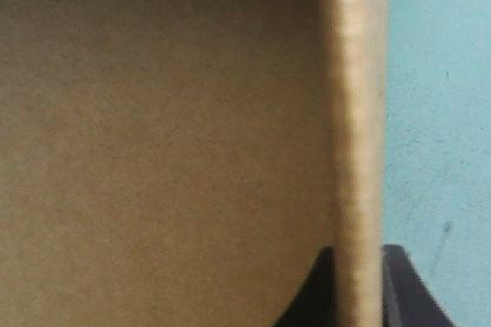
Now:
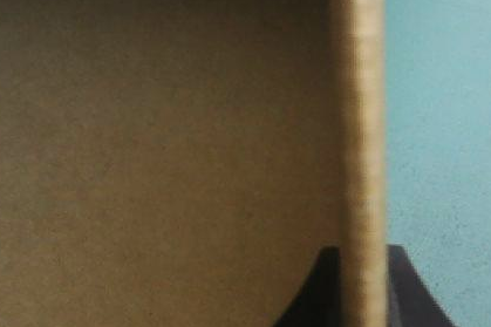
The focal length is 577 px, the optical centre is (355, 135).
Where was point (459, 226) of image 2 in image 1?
[389, 114]
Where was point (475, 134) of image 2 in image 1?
[412, 38]
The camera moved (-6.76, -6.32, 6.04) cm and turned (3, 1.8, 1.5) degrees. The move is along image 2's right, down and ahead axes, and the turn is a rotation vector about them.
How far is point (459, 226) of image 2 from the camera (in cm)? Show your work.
In image 1: (389, 114)
Lens distortion: small
Corrected for the turn = (389, 114) rotated by (-3, -1.8, -1.5) degrees = (371, 144)
Parallax in x = 371 - 459 = -88 px
Pixels from centre = 371 - 355 = 16 px
Depth = (focal length * move right - pixels from centre * move ahead) / parallax = (577 * (-6.76) - 16 * 6.04) / (-88) = (-3900.52 - 96.64) / (-88) = -3997.16 / (-88) = 45.4 cm
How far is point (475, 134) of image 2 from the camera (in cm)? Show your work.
In image 1: (412, 38)
Lens distortion: small
Corrected for the turn = (412, 38) rotated by (-3, -1.8, -1.5) degrees = (391, 68)
Parallax in x = 391 - 475 = -84 px
Pixels from centre = 391 - 355 = 36 px
Depth = (focal length * move right - pixels from centre * move ahead) / parallax = (577 * (-6.76) - 36 * 6.04) / (-84) = (-3900.52 - 217.44) / (-84) = -4117.96 / (-84) = 49.0 cm
